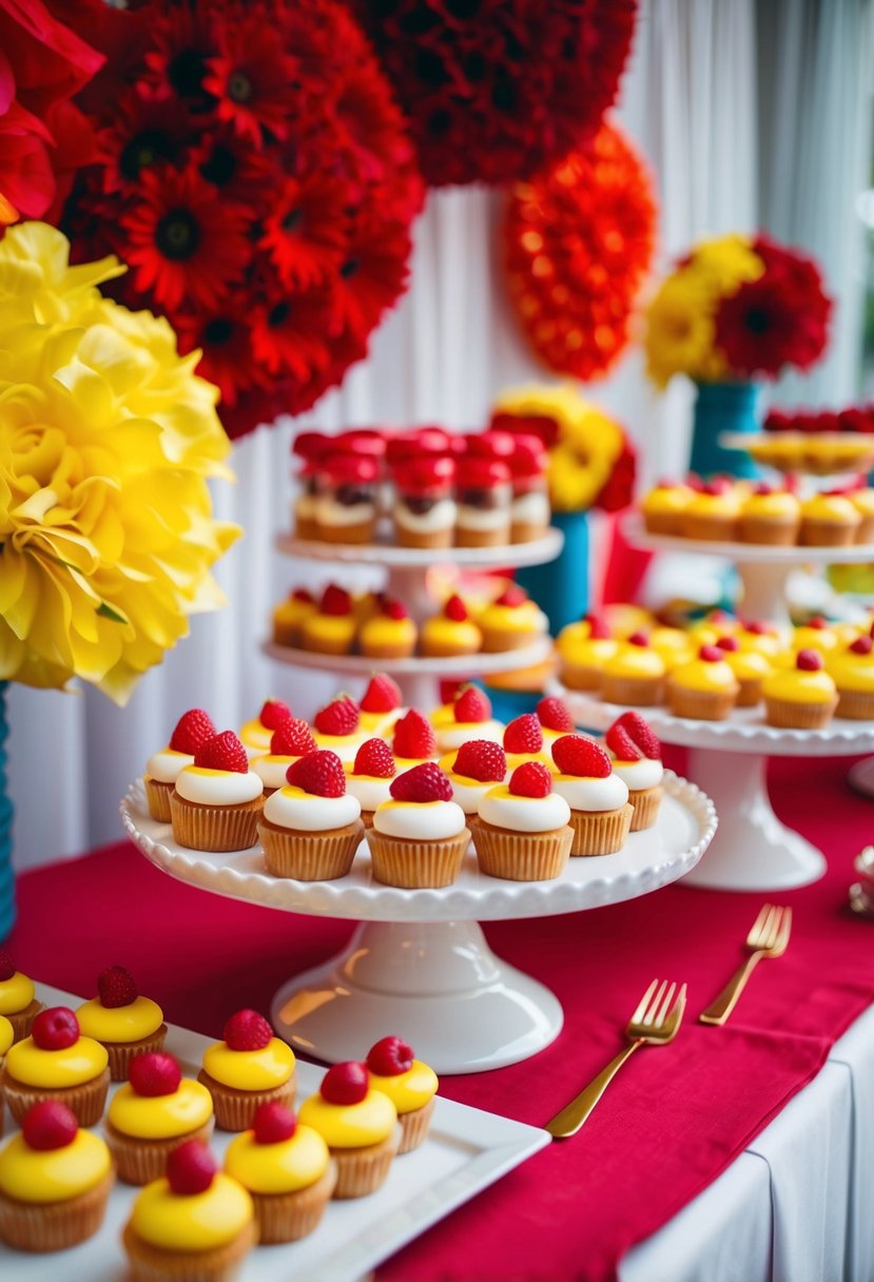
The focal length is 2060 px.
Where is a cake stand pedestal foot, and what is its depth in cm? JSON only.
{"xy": [420, 998], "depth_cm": 102.1}
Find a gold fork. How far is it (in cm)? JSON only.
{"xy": [638, 1033], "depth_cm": 101.9}
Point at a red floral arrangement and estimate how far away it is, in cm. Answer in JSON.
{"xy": [581, 253], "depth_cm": 220.3}
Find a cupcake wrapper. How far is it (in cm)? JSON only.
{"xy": [416, 859], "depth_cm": 94.6}
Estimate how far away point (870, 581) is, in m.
1.923
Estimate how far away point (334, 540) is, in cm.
145.6
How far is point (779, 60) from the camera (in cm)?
310.9
